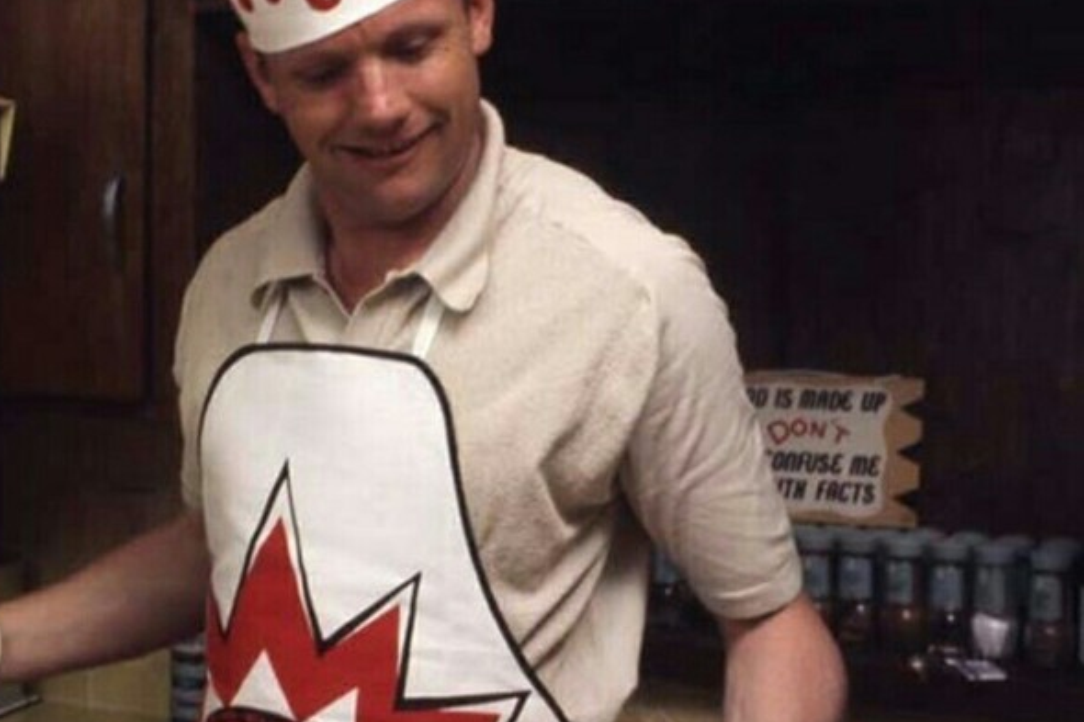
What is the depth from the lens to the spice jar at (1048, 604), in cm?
203.9
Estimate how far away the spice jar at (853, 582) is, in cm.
211.3
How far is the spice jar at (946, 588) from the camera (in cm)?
207.8
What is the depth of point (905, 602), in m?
2.092
